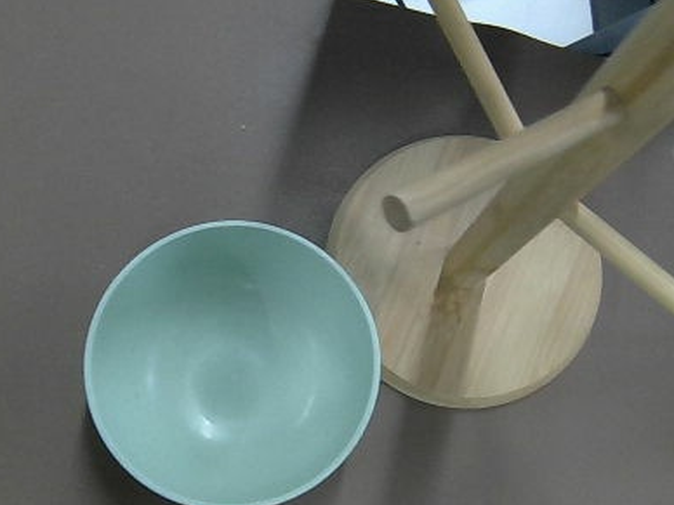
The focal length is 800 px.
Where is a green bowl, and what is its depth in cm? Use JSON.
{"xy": [231, 360], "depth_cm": 41.3}
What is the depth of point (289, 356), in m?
0.412
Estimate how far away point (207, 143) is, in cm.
44.3
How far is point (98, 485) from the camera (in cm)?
40.6
